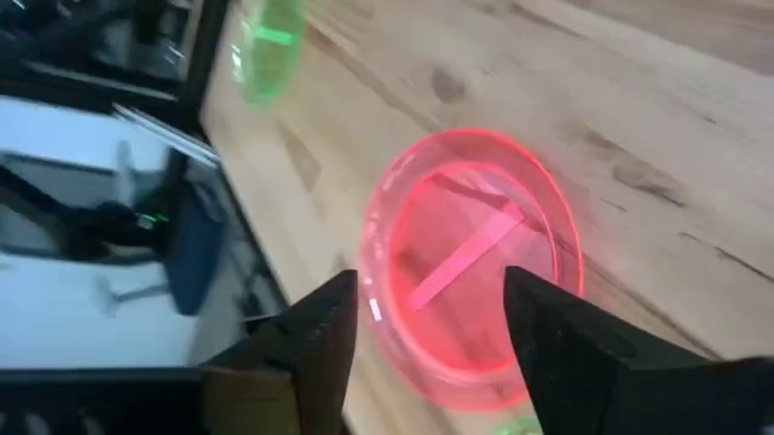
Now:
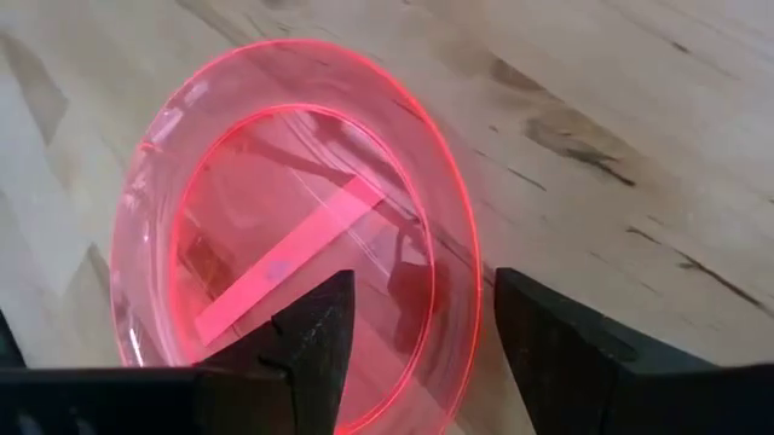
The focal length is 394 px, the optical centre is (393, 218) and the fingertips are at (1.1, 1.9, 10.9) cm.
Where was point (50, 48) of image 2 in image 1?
[309, 135]
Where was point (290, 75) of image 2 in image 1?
[463, 147]
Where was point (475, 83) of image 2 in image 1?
[577, 147]
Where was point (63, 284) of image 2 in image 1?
[322, 277]
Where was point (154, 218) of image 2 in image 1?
[382, 236]
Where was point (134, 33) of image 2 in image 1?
[363, 124]
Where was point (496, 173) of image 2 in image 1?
[592, 200]
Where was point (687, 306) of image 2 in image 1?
[723, 281]
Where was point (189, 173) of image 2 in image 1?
[402, 207]
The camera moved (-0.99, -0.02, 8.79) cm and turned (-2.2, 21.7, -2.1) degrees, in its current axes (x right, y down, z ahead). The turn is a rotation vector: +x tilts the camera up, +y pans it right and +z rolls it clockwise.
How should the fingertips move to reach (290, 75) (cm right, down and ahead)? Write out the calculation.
Same point in image 1: (463, 147)
Lens distortion: small
With the camera's turn undone = (463, 147) rotated by (2.2, -21.7, 2.1) degrees = (315, 131)
Parallax in y = 131 − 75 = 56 px
Pixels from centre = 131 − 218 = -87 px
Depth = (focal length × move down − pixels from centre × move ahead) / parallax = (394 × (-0.02) − (-87) × 8.79) / 56 = (-7.88 − (-764.73)) / 56 = 756.85 / 56 = 13.5 cm
Right of the camera = (x − centre x) × depth / focal length = (290 − 393) × 13.5 / 394 = -3.5 cm
Down from the camera = (y − centre y) × depth / focal length = (75 − 218) × 13.5 / 394 = -4.9 cm
Offset = (right, down, depth) − fingertips = (-3.5, -4.9, 13.5) − (1.1, 1.9, 10.9) = (-4.6, -6.8, 2.6) cm
Between the fingers? no
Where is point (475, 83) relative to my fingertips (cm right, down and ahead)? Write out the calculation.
Same point in image 1: (577, 147)
Lens distortion: small
With the camera's turn undone = (577, 147) rotated by (2.2, -21.7, 2.1) degrees = (419, 142)
Parallax in y = 142 − 83 = 59 px
Pixels from centre = 142 − 218 = -76 px
Depth = (focal length × move down − pixels from centre × move ahead) / parallax = (394 × (-0.02) − (-76) × 8.79) / 59 = (-7.88 − (-668.04)) / 59 = 660.16 / 59 = 11.2 cm
Right of the camera = (x − centre x) × depth / focal length = (475 − 393) × 11.2 / 394 = 2.3 cm
Down from the camera = (y − centre y) × depth / focal length = (83 − 218) × 11.2 / 394 = -3.8 cm
Offset = (right, down, depth) − fingertips = (2.3, -3.8, 11.2) − (1.1, 1.9, 10.9) = (1.2, -5.7, 0.3) cm
Between the fingers? no
